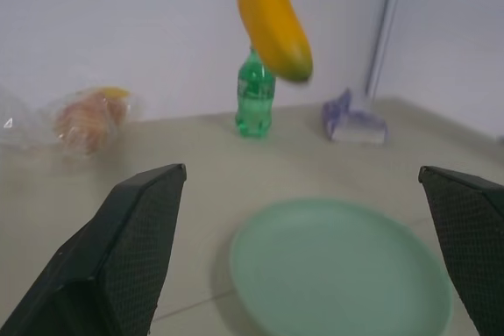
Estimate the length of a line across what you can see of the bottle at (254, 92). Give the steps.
Physical size ≈ 6.0 cm
Endpoints: (237, 92), (273, 94)
Size in the image = √((273 - 237)² + (94 - 92)²) = 36 px
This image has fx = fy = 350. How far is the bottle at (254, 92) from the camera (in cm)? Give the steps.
Distance = focal length · physical size / size in the image = 350 · 6.0 / 36 = 58.3 cm
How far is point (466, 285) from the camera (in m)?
0.080
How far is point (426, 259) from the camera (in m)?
0.336
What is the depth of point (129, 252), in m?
0.066
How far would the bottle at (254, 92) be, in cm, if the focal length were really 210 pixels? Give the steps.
Distance = focal length · physical size / size in the image = 210 · 6.0 / 36 = 35.0 cm
